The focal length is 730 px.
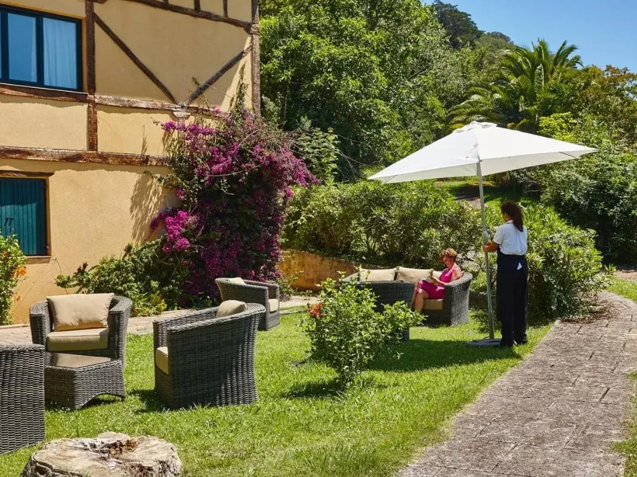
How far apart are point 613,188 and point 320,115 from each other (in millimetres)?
11050

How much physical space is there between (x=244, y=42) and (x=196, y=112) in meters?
1.94

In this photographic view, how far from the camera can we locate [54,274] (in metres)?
12.0

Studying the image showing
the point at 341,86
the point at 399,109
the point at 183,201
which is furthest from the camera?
the point at 399,109

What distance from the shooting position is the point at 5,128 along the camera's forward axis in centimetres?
1127

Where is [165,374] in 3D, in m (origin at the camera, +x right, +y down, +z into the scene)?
(-1.40, 1.24, 6.63)

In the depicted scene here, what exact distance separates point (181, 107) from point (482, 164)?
6334 mm

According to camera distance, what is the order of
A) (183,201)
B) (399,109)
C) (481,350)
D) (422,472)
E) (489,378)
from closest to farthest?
1. (422,472)
2. (489,378)
3. (481,350)
4. (183,201)
5. (399,109)

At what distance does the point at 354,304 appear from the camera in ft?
21.9

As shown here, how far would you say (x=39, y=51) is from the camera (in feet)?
38.8

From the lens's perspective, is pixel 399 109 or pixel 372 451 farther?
pixel 399 109

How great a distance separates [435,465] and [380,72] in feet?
75.0

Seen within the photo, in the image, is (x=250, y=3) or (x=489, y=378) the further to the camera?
(x=250, y=3)

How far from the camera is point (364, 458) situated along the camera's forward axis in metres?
4.78

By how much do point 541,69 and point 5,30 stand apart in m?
31.8

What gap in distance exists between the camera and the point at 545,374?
724 cm

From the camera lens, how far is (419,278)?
11.2 metres

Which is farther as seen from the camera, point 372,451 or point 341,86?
point 341,86

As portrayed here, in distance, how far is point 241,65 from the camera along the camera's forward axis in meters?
14.6

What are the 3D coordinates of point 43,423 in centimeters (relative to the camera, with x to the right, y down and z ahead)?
(-219, 147, 578)

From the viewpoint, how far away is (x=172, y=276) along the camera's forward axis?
520 inches

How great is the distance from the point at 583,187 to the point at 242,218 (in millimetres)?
8178

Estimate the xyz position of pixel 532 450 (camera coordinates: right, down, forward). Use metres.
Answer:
(1.48, 1.47, 5.06)
